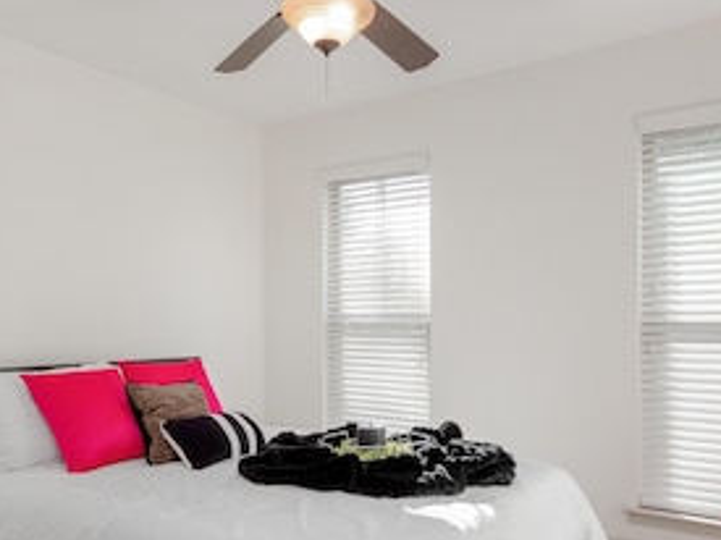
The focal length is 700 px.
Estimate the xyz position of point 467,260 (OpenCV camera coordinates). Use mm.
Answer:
(600, -35, 4216)

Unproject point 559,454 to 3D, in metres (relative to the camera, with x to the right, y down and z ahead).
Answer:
(1.05, 1.01, 3.87)

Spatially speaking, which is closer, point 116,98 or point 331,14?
point 331,14

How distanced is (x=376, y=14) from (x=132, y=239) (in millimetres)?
2264

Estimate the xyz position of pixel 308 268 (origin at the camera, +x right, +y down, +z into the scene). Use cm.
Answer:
(-39, 1, 485)

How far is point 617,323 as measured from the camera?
12.3ft

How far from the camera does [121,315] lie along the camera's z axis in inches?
156

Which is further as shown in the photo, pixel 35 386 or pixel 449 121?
pixel 449 121

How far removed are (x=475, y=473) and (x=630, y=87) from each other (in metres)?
2.26

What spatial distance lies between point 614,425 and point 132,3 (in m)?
3.11

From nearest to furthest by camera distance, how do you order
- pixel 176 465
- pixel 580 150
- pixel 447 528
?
pixel 447 528, pixel 176 465, pixel 580 150

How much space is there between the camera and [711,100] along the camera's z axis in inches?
142

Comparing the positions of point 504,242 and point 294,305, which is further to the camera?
point 294,305

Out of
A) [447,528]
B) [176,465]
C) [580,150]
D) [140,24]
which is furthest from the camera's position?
[580,150]

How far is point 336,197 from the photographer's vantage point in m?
4.82

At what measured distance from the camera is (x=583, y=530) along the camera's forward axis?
9.14 ft

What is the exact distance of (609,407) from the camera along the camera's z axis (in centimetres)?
376

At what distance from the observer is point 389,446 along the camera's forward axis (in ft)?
8.92

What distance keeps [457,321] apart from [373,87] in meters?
1.49

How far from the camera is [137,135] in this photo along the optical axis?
13.6 feet

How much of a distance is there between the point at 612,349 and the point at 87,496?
2690 mm

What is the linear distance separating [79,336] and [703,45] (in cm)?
346

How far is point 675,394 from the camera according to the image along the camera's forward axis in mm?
3647
